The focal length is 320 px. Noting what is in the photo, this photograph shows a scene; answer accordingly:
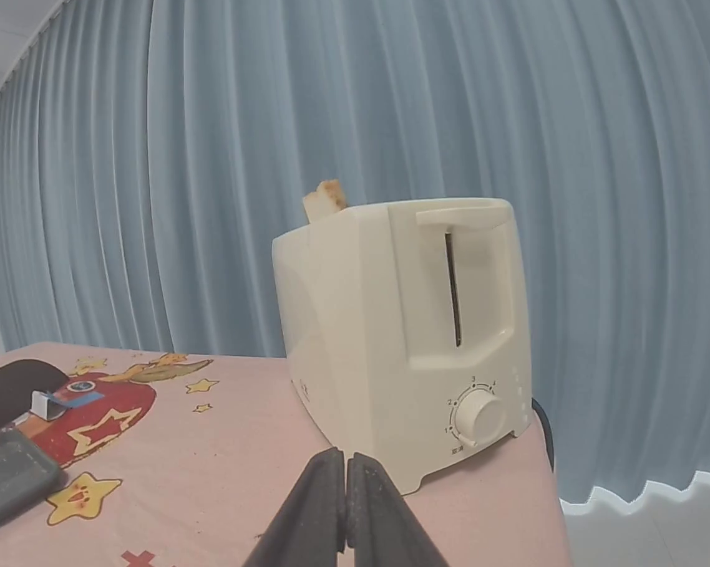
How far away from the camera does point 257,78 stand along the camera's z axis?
0.907 metres

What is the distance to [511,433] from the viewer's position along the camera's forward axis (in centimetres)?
19.6

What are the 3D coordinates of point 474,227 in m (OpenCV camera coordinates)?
(0.061, -0.029, 0.160)

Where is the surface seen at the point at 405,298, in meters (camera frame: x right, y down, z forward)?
(0.025, 0.007, 0.157)

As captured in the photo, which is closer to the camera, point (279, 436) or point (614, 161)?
point (279, 436)

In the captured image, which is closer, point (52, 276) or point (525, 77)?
point (525, 77)

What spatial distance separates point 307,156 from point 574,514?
1.382m

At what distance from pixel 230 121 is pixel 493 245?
1050 millimetres

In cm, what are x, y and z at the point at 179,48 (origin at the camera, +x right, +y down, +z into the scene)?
(-67.6, -92.0, 99.8)

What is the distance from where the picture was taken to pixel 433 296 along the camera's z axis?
16.2 cm

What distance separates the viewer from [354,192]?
34.06 inches

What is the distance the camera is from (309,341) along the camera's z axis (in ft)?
0.722

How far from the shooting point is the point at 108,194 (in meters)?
1.210

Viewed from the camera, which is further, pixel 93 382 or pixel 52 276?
pixel 52 276

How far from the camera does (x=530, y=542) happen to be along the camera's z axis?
115 millimetres

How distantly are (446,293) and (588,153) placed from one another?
80.7cm

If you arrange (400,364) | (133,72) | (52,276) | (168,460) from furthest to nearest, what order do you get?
(52,276), (133,72), (168,460), (400,364)

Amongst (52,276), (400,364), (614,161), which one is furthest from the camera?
(52,276)

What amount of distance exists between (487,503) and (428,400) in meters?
0.068

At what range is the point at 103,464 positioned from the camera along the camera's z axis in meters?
0.197

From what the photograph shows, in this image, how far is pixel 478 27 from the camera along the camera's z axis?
0.707 m

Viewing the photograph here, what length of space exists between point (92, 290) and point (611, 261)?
82.90 inches

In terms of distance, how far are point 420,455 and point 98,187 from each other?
170.5 centimetres
